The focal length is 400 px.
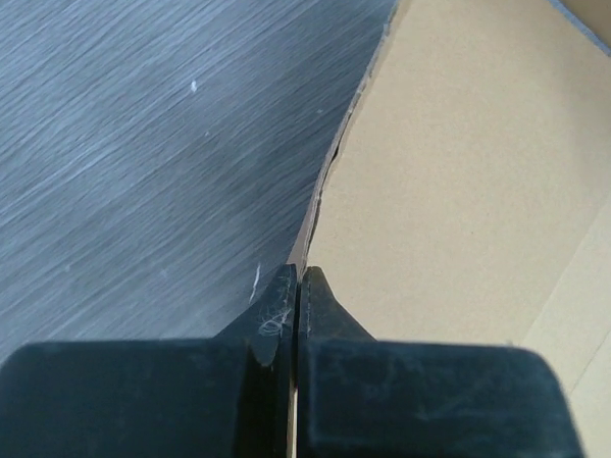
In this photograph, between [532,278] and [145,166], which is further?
[532,278]

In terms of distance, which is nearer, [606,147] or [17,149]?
[17,149]

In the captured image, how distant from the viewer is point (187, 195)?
0.238 m

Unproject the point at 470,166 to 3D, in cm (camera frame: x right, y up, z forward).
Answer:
(9.8, 3.7, 23.8)

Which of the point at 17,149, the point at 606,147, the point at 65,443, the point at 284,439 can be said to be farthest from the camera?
the point at 606,147

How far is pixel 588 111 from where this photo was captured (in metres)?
0.245

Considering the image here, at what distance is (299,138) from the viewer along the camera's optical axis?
24.4cm

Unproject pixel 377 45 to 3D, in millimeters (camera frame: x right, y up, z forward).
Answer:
(44, 112, 243)

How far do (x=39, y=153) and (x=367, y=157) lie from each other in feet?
0.617

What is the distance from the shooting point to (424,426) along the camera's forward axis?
0.031 meters

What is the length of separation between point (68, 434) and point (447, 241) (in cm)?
23.6

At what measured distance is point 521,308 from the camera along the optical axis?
259mm

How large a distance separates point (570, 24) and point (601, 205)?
0.112 m

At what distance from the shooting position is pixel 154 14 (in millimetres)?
223

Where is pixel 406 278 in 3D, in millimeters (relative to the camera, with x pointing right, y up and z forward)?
(61, -30, 245)

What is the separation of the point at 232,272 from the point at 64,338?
10.8cm

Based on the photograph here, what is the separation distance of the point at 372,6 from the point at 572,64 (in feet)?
0.415

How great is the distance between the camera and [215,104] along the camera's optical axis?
23.4 cm

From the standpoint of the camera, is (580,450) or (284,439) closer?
(580,450)

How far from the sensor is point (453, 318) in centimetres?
25.3

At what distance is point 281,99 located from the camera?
0.786 ft

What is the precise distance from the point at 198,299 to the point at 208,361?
0.732 ft

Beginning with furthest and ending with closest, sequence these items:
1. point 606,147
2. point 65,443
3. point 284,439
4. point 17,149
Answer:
point 606,147
point 17,149
point 284,439
point 65,443
